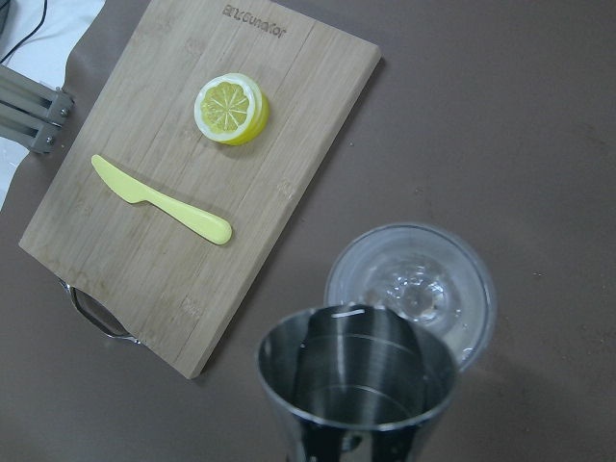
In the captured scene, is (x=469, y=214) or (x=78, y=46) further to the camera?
(x=78, y=46)

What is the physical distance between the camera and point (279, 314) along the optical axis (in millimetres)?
390

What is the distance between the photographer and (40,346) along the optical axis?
45.7 centimetres

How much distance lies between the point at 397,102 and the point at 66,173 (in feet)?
1.092

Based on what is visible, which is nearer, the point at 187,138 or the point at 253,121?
the point at 253,121

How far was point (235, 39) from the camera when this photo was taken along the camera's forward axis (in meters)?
0.416

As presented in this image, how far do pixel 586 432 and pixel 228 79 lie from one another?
1.280ft

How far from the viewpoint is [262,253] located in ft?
1.271

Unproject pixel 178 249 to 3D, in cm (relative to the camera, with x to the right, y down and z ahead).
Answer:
(-11.8, 1.5, 40.7)

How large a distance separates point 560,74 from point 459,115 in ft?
0.262

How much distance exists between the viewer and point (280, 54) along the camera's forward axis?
0.401 meters

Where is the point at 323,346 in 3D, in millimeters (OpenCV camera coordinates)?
(7, 49, 195)

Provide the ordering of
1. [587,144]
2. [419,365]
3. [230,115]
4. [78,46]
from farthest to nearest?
[78,46], [230,115], [587,144], [419,365]

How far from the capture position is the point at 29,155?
0.486 meters

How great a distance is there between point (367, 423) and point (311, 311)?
0.179 ft

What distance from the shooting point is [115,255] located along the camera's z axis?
16.77 inches

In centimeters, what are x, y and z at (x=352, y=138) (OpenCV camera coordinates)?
(3.8, -8.3, 39.0)

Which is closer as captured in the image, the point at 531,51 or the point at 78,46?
the point at 531,51

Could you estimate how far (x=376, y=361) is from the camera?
0.637ft

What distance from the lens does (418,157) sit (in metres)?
0.372

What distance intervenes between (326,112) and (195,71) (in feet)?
0.455

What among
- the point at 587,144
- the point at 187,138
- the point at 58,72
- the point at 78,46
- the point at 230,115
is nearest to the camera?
the point at 587,144

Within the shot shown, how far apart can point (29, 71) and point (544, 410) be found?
750 mm
